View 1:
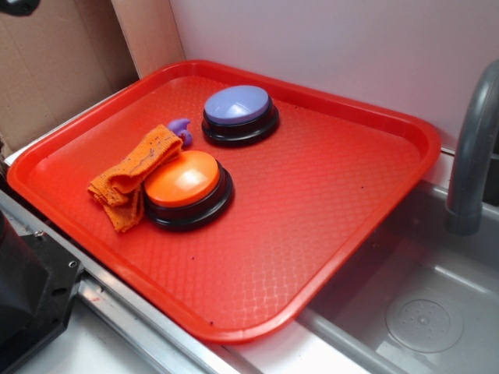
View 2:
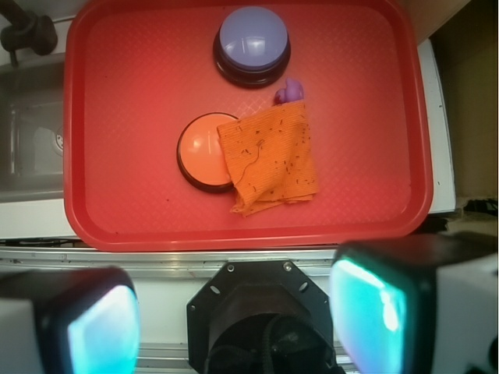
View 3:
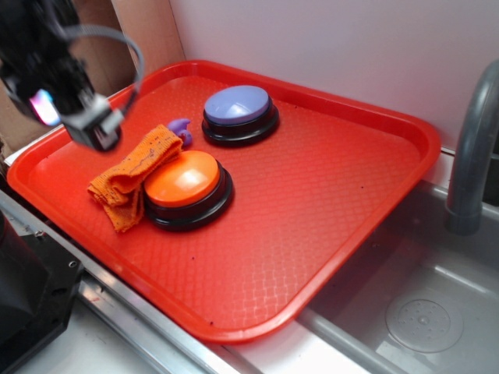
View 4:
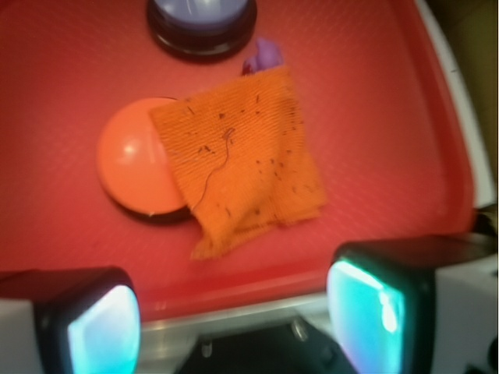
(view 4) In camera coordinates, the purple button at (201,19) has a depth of 0.18 meters.
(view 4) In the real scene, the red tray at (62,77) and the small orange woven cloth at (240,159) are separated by 0.16 meters, point to point.
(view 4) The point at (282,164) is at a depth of 0.17 meters.
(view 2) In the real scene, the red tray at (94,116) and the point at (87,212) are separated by 0.11 meters, point to point.
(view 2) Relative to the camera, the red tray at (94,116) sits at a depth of 0.29 meters.
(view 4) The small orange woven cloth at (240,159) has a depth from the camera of 0.15 meters.
